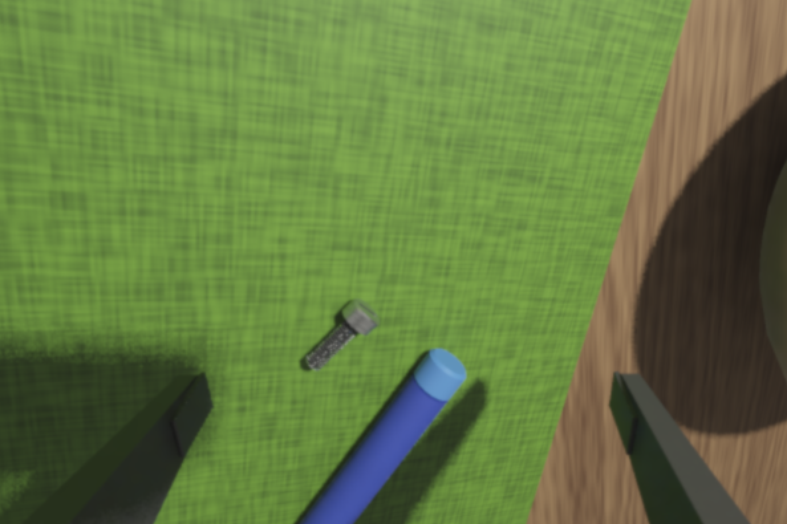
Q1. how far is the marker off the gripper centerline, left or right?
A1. For the fingers to line up with the marker, the hand should shift 0.4 inches to the left.

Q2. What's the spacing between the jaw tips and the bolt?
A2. Straight-line range from the fingertips to the bolt: 1.1 inches.

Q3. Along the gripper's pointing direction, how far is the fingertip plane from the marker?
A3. Looking down the gripper's axis, the fingertips are behind the marker by 0.7 inches.

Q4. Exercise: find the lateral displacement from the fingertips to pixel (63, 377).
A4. Measured left/right from the fingertips, pixel (63, 377) sits 3.3 inches to the left.

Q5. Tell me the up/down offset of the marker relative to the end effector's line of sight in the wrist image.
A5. Viewed through the wrist-mounted camera, the marker is displaced vertically from the gripper's boresight by 1.5 inches down.

